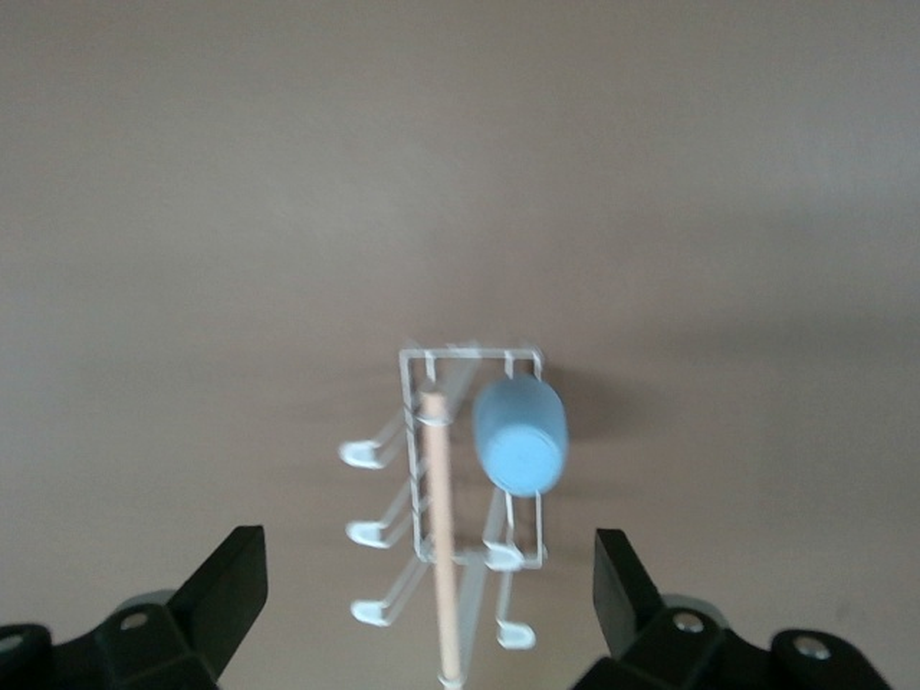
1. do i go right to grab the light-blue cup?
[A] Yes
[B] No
A
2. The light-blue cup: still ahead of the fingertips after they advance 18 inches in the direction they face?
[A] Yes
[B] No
B
